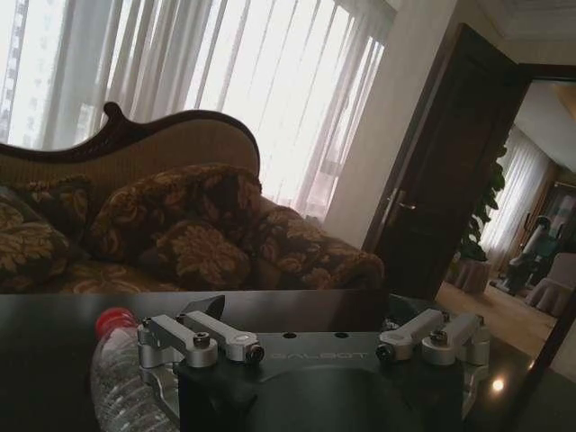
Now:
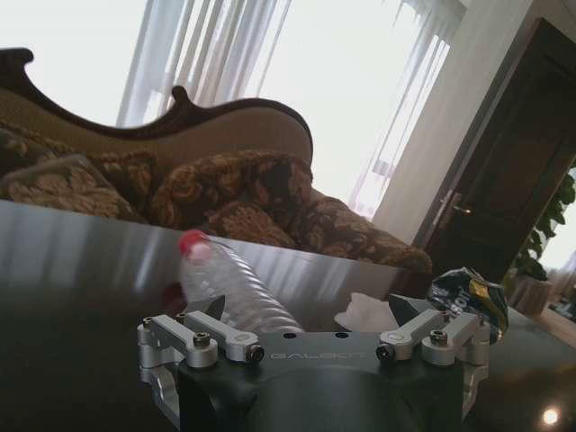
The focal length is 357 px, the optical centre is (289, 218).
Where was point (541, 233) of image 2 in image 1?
[478, 219]
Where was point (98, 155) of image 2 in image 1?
[24, 184]
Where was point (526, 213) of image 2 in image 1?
[464, 203]
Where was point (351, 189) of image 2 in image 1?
[301, 190]
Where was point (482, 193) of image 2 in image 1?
[425, 189]
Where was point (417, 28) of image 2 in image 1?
[352, 30]
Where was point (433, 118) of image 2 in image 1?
[374, 119]
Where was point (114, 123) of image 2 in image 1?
[41, 146]
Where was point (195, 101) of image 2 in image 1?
[131, 116]
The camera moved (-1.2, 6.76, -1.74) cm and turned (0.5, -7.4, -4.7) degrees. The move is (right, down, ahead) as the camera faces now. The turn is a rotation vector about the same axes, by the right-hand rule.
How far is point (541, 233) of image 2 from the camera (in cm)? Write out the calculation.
In image 1: (478, 219)
Lens distortion: small
Without the rotation = (478, 219) rotated by (-0.5, 7.4, 4.7) degrees = (541, 241)
Shift in y = 241 - 233 = 8 px, too small to triangulate
Depth by eye: about 311.3 cm
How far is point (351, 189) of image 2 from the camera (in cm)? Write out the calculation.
In image 1: (301, 190)
Lens distortion: small
Without the rotation = (301, 190) rotated by (-0.5, 7.4, 4.7) degrees = (350, 196)
Shift in y = 196 - 189 = 7 px, too small to triangulate
Depth by eye: about 302.0 cm
